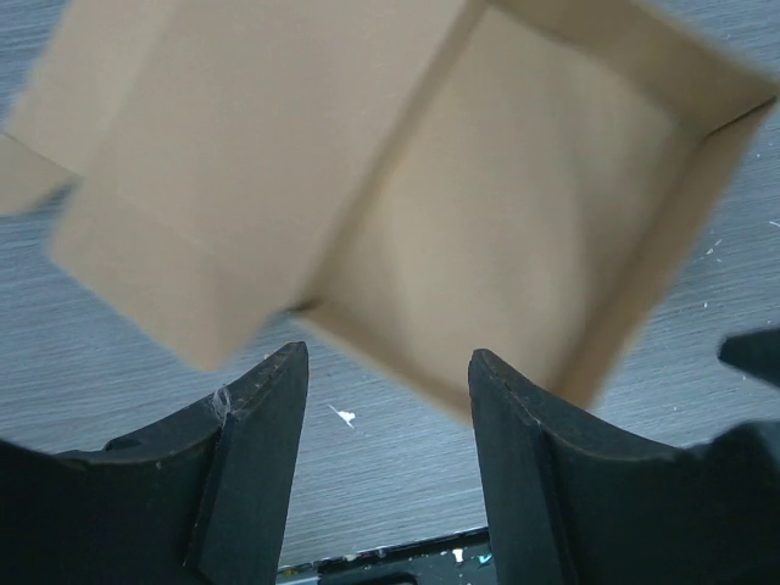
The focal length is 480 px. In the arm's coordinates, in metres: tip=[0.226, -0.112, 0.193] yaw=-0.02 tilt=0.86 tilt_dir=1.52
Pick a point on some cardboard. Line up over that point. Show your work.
Cardboard: pixel (445, 179)
Spot straight below the gripper: (375, 313)
Gap right in the picture: about 0.047 m
Gap up in the picture: about 0.093 m
Picture right, in the arm's axes = (cos(yaw), sin(yaw)) = (cos(-0.02), sin(-0.02)) = (1.000, -0.020)
Picture up, in the arm's axes = (-sin(yaw), cos(yaw)) = (0.020, 1.000)
Move = gap right * picture right + gap up * picture up = 0.047 * (1.000, -0.020) + 0.093 * (0.020, 1.000) = (0.049, 0.092) m
Goal = tip + move = (0.226, -0.112) + (0.049, 0.092) = (0.275, -0.020) m
Length of the move = sqrt(0.049^2 + 0.092^2) = 0.104 m
Already lined up (within 0.02 m)? 0.104 >= 0.02, so no
